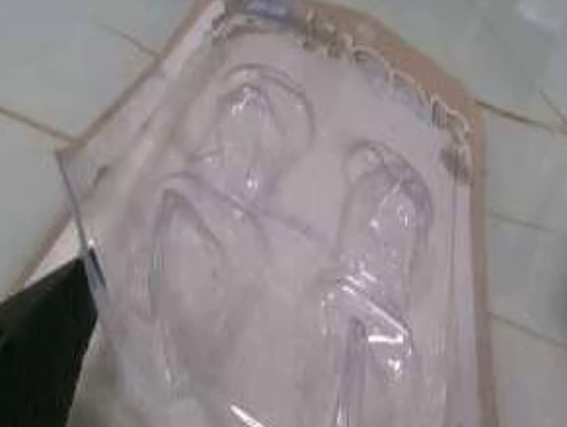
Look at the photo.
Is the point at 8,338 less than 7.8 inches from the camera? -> yes
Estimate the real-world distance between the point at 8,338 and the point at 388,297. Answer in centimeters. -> roughly 11.0 centimeters
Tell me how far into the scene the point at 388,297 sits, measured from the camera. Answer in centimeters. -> roughly 17.3 centimeters
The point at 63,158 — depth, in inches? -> roughly 6.8 inches
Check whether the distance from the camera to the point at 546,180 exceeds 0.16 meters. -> yes
